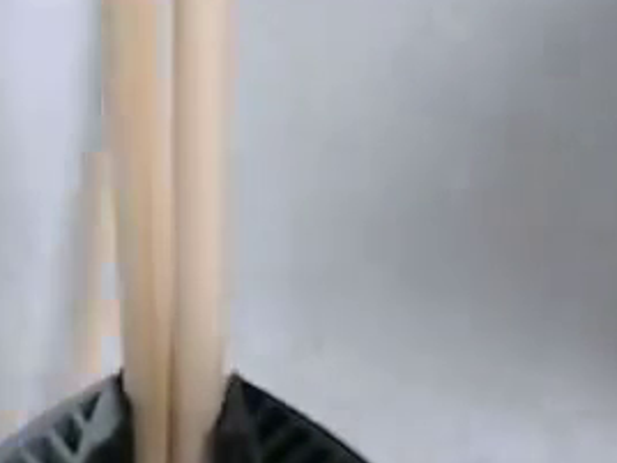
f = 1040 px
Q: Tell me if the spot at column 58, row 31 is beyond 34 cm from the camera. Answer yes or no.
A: no
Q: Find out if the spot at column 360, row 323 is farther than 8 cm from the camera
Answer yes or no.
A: yes
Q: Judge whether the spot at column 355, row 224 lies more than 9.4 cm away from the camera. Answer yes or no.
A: yes
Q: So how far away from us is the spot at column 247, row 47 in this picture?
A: 17.4 cm
